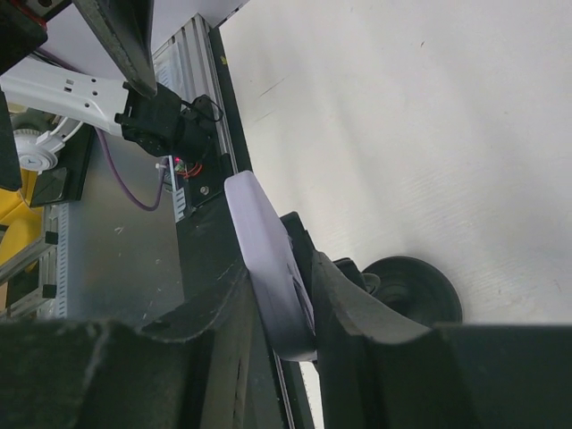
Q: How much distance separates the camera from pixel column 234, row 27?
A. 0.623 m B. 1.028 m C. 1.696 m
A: A. 0.623 m
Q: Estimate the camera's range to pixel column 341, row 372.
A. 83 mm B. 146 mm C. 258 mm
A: A. 83 mm
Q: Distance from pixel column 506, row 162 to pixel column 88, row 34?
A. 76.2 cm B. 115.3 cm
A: A. 76.2 cm
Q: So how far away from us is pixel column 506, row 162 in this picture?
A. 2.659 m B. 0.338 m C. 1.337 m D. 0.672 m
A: B. 0.338 m
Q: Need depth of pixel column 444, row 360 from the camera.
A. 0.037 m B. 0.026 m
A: A. 0.037 m
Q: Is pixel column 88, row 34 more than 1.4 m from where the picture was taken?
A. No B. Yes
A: A. No
